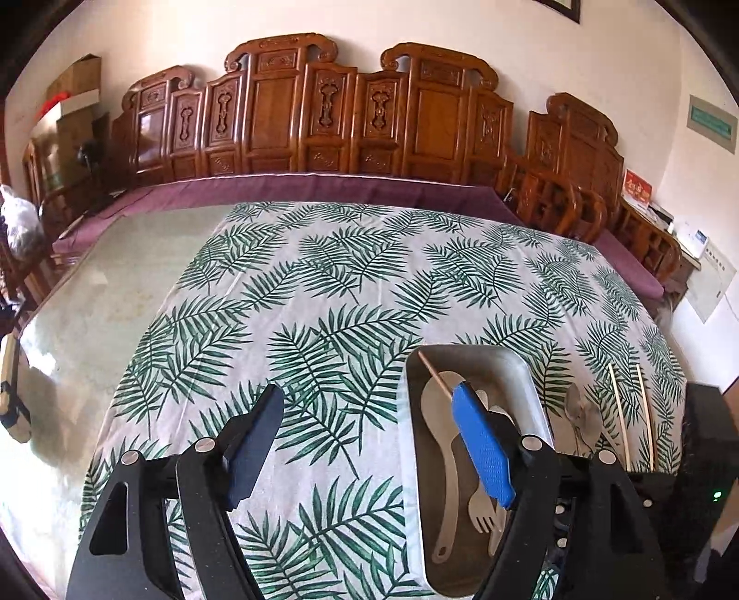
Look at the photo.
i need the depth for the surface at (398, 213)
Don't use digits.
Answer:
five hundred sixty millimetres
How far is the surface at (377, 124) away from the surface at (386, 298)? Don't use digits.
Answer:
nine hundred eighty-eight millimetres
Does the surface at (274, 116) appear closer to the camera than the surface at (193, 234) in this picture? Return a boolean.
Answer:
false
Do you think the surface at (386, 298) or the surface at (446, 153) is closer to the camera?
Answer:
the surface at (386, 298)
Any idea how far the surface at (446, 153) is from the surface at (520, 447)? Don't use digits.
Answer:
one thousand two hundred fifty-one millimetres
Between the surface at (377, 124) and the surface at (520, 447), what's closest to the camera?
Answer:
the surface at (520, 447)
